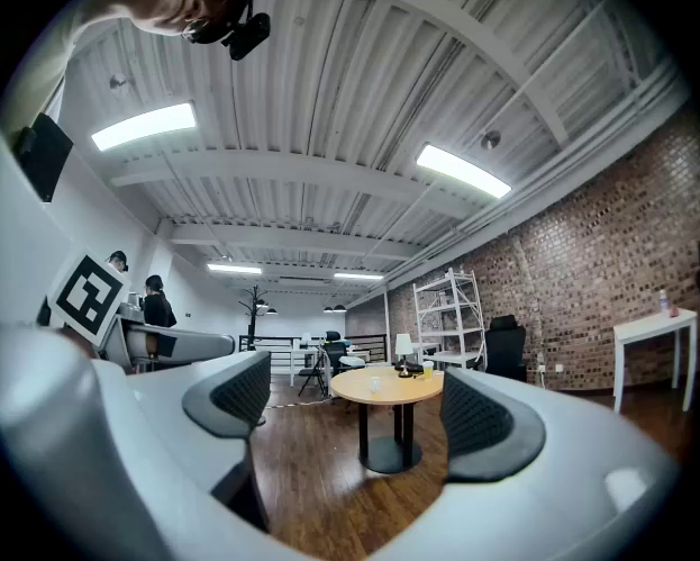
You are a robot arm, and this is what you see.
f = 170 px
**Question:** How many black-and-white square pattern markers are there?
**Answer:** Just one

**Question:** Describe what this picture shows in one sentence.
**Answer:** A wide fisheye view of an indoor room with a wooden floor, a brick wall, a white ceiling with bright lights, some furniture and a few people, with large grey gripper parts in the foreground.

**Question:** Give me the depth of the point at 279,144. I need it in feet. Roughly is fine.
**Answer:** 5

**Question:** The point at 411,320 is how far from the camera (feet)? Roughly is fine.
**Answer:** 14

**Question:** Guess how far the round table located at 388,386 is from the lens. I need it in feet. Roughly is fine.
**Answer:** 4

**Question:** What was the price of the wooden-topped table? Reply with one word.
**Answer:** Unknown

